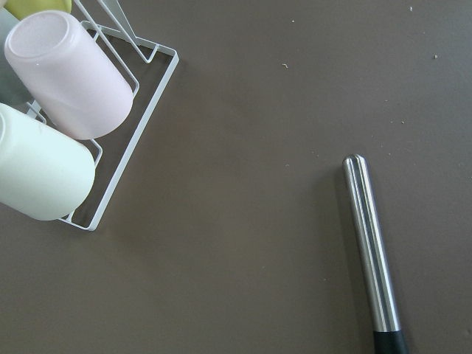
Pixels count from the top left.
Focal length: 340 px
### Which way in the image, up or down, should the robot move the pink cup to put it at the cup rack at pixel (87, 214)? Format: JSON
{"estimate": "down"}

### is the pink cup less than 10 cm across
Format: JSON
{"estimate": true}

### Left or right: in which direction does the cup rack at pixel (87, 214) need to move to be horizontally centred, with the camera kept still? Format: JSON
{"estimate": "right"}

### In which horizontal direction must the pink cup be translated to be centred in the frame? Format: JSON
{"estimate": "right"}

